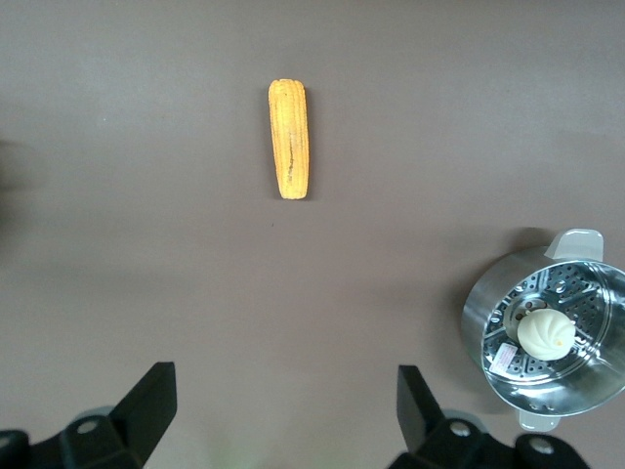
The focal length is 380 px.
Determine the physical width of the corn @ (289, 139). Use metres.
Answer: Looks like 0.048 metres.
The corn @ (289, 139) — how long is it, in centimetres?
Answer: About 15.4 centimetres, I think.
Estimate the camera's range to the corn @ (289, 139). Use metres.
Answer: I'd say 0.486 metres.
